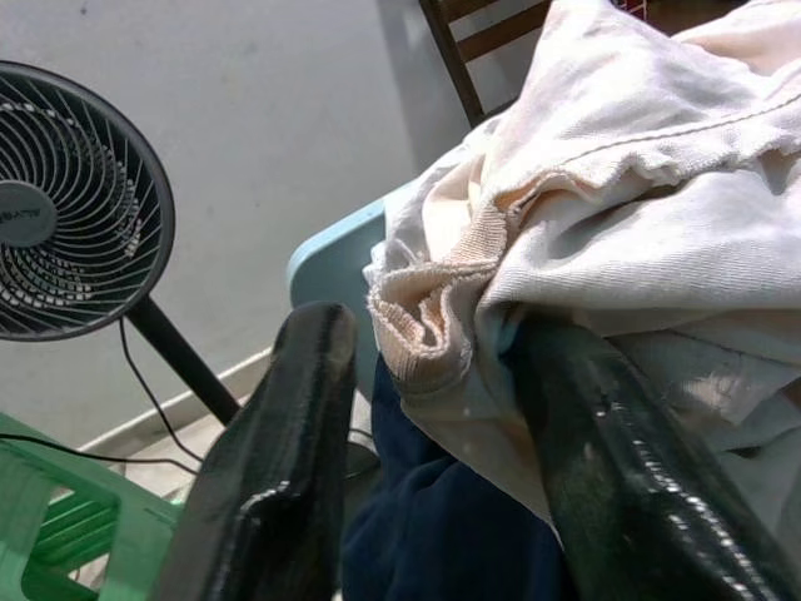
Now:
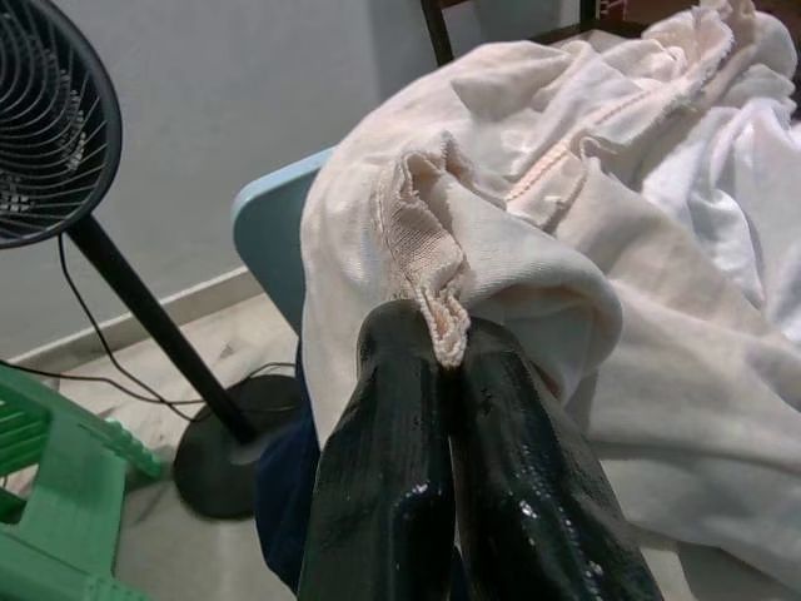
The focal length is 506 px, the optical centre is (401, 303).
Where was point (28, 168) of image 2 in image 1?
[89, 257]
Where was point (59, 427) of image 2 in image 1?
[127, 513]
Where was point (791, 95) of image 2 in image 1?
out of view
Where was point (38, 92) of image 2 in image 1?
[97, 185]
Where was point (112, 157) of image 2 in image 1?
[166, 237]
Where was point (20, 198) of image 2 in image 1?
[84, 287]
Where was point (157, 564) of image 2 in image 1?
out of view
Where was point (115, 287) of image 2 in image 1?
[175, 365]
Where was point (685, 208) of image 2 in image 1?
out of view
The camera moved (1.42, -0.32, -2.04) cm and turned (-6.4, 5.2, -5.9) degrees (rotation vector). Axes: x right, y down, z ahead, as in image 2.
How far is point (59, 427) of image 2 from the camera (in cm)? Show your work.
In image 1: (127, 513)
Lens distortion: small
Corrected for the turn = (127, 513) rotated by (6.4, -5.2, 5.9) degrees = (58, 428)
Disparity in x = 58 - 59 = -1 px, too small to triangulate
Depth ≈ 80.3 cm
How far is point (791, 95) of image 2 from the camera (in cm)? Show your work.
In image 1: out of view, so can't triangulate
Depth ≈ 22.6 cm
